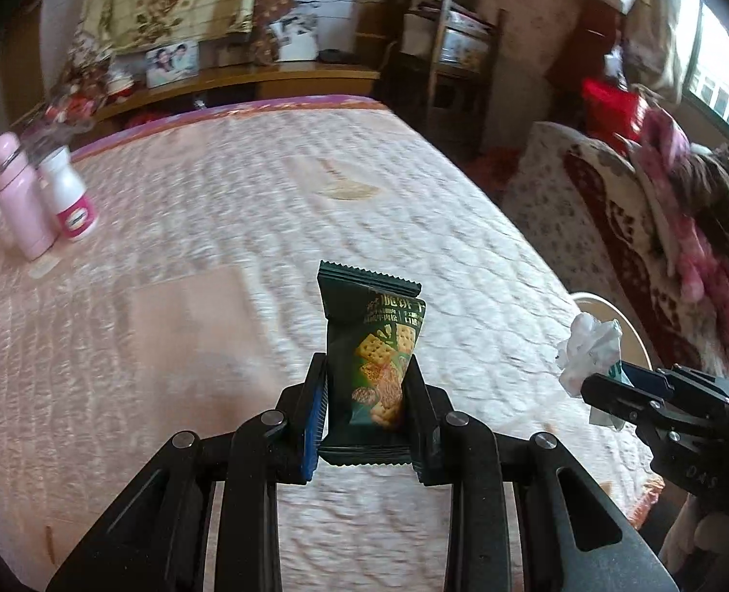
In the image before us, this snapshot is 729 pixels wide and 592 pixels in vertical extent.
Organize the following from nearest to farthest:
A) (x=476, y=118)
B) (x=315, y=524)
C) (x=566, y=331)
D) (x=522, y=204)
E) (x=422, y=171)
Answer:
(x=315, y=524), (x=566, y=331), (x=422, y=171), (x=522, y=204), (x=476, y=118)

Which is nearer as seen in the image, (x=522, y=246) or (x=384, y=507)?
(x=384, y=507)

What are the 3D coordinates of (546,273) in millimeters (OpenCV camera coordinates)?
(199, -24, 280)

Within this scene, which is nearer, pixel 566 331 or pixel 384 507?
pixel 384 507

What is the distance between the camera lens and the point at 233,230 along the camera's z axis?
25.3cm

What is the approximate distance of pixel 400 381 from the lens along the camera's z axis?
0.10 metres

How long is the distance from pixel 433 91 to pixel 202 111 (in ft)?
3.34

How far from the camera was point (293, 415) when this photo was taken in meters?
0.08

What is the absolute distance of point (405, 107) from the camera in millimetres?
1241

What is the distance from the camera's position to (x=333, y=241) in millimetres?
260

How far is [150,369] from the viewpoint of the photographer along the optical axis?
16.1 cm

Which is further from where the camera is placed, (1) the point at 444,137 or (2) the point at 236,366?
(1) the point at 444,137

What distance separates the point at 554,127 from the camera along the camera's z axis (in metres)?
0.65

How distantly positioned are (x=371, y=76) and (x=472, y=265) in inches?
50.39

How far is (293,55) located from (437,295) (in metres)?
1.51

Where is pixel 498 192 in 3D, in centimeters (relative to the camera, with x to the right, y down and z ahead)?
(55.5, -42.6, 109.0)

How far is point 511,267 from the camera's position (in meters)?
0.28

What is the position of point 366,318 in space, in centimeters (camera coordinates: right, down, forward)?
(0.1, 0.8, 11.2)

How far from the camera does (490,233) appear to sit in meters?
0.30

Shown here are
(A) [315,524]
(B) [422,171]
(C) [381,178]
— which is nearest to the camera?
(A) [315,524]

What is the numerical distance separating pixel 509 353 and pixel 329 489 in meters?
0.16

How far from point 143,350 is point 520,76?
175.2cm

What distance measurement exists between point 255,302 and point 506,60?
1632 millimetres
